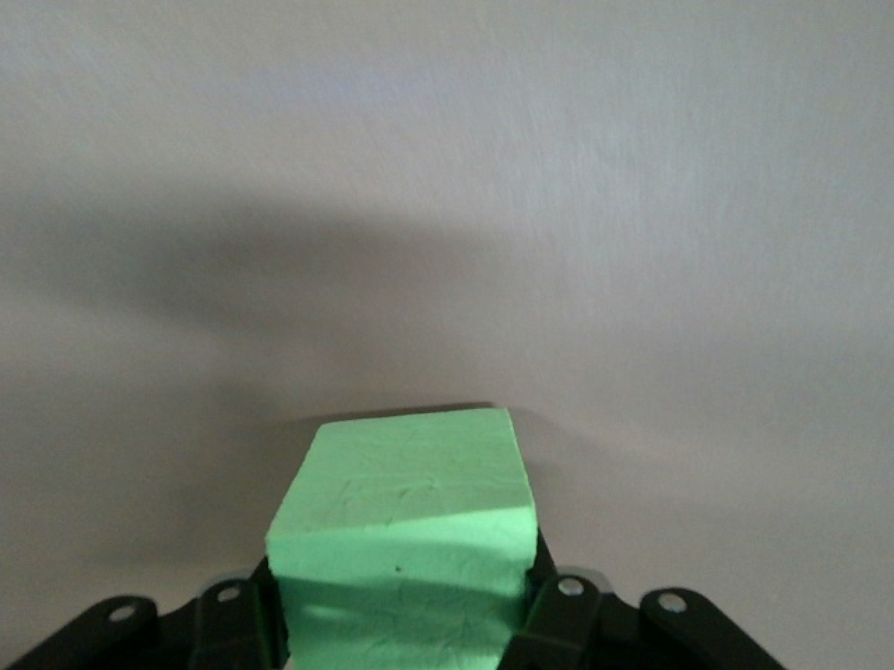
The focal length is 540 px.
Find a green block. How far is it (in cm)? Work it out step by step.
Position in the image: (401, 538)
Edges: (267, 539), (535, 539)
Size in the image = 535 − 267 = 268 px
True size ≈ 5.8 cm
Depth = focal length × true size / size in the image = 540 × 5.8 / 268 = 11.7 cm
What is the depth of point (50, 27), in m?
0.144
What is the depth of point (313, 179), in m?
0.156
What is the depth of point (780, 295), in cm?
16.9
